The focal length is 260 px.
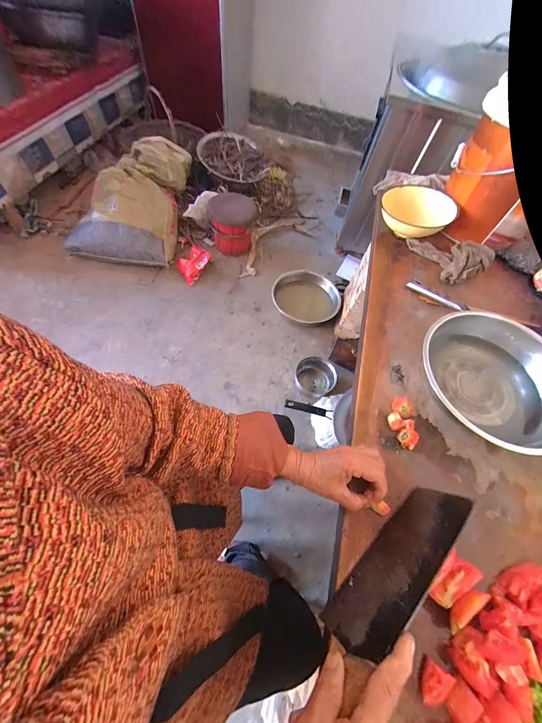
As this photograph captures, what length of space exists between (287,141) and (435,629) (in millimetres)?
2548

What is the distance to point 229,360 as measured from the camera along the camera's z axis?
1141 millimetres

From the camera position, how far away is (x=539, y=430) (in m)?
0.411

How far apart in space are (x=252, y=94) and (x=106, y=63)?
938mm

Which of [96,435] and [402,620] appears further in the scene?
[402,620]

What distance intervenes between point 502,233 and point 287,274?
85.5 cm

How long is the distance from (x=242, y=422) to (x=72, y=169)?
6.531 feet

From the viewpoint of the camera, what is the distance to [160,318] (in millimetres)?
1200

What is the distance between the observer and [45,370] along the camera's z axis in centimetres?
17.5

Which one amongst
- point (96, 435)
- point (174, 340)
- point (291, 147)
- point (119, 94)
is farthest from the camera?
point (291, 147)

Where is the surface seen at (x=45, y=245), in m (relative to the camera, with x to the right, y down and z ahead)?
(-1.113, -0.571, 1.308)

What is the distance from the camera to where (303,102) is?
6.676 ft

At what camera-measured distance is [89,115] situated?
1.536 meters

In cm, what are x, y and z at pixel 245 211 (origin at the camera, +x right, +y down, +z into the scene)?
(-13.1, -76.6, 135.3)

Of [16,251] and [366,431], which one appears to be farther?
[16,251]

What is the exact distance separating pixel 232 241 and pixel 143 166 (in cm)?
58.7

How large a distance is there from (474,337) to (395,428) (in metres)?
0.239

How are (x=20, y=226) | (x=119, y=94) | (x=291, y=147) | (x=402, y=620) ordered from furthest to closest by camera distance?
(x=291, y=147) → (x=119, y=94) → (x=20, y=226) → (x=402, y=620)

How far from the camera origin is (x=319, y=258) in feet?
4.715

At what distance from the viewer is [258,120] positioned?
6.903ft

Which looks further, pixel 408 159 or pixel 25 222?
pixel 25 222

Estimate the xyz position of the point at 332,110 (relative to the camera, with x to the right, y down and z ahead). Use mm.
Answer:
(469, -1909, 2011)

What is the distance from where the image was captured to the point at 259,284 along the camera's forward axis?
128.5cm
